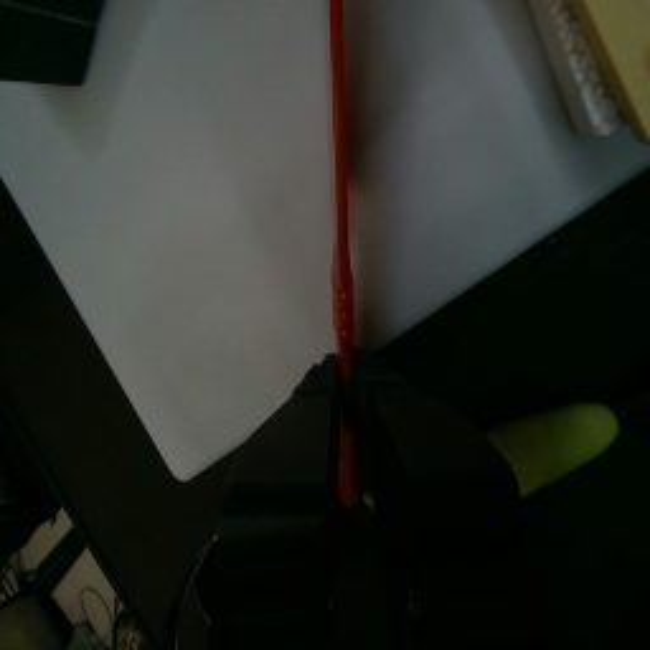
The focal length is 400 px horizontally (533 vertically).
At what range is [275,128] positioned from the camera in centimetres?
13.5

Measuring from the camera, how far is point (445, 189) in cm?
12.1

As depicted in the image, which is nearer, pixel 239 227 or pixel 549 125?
pixel 549 125

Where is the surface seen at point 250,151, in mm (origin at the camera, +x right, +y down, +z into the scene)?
(-26, -46, 140)

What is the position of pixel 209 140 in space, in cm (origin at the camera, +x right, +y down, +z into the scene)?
(-4.2, -5.1, 14.5)

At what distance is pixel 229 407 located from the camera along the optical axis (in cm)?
17.4

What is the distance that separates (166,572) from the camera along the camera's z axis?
22.4 cm

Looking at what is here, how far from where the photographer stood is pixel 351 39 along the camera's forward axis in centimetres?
12.0

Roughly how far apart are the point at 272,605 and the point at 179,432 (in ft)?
0.448

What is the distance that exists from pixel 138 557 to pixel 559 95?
25.7 cm

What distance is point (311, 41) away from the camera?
0.124 meters

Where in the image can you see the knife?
(338, 179)

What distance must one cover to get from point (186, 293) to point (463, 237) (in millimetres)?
110

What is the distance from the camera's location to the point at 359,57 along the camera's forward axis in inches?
4.75

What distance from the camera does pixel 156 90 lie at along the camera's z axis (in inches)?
5.82

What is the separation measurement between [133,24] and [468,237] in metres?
0.132

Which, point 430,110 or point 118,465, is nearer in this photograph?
point 430,110

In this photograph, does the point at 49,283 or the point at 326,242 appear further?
the point at 49,283
